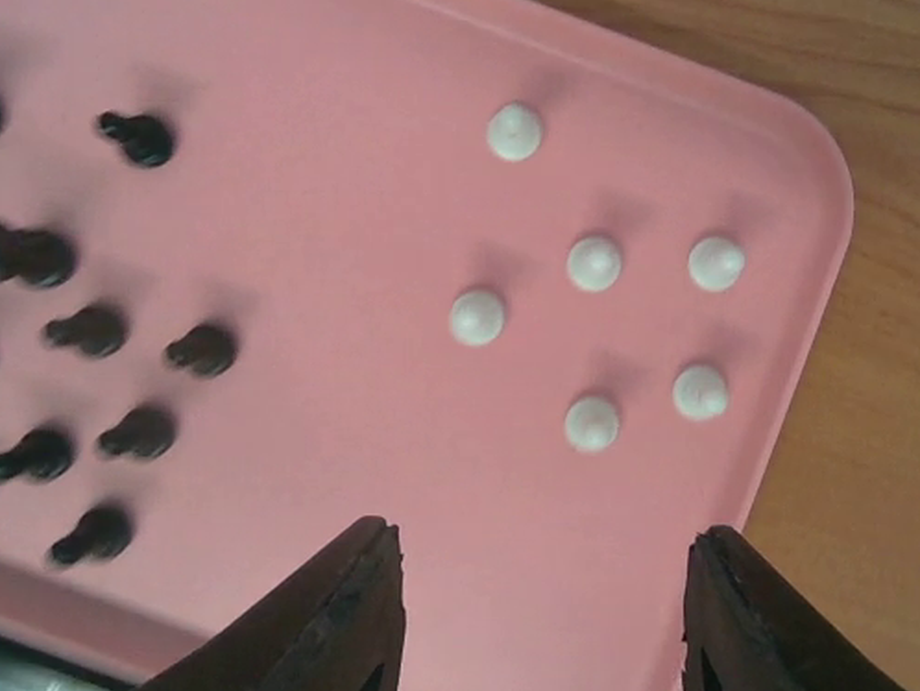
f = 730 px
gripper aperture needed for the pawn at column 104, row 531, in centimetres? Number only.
1.3
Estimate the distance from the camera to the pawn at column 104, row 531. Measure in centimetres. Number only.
20.8
